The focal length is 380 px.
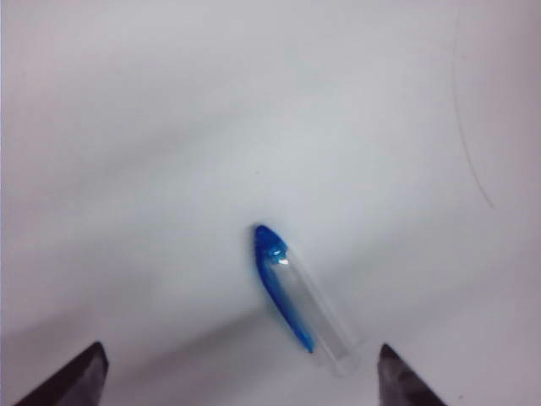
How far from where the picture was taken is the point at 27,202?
0.411 ft

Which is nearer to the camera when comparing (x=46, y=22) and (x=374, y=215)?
(x=46, y=22)

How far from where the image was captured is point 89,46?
121 millimetres

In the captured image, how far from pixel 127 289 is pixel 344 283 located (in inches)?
3.15

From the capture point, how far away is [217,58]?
129 millimetres

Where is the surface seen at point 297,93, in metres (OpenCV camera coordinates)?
(0.007, -0.039, 0.135)

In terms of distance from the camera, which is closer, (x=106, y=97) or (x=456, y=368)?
(x=106, y=97)

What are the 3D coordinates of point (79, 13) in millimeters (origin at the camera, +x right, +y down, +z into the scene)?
(-62, -59, 119)

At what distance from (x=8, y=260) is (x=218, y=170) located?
75mm

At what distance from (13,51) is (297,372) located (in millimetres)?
148

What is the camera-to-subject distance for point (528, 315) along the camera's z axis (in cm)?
16.7

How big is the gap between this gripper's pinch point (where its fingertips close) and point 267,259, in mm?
49

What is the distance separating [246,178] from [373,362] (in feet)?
0.298

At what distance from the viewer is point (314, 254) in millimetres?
145

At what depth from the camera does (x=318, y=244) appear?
5.71 inches

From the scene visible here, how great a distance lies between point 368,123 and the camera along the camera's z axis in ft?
0.464

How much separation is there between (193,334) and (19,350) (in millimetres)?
58

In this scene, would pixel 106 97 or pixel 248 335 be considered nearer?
pixel 106 97

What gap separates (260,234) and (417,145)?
6.8 cm

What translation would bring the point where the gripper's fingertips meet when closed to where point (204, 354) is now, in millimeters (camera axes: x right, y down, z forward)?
(-18, 18, 49)

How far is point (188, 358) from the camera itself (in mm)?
143

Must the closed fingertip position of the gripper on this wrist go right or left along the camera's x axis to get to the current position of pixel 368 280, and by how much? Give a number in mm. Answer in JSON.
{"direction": "right", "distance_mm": 45}

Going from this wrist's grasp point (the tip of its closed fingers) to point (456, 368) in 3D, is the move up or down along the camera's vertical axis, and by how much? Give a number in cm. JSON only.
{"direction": "down", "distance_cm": 3.2}

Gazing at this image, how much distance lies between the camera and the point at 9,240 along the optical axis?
12.6 centimetres

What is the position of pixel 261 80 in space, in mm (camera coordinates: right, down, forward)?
(-6, -42, 132)
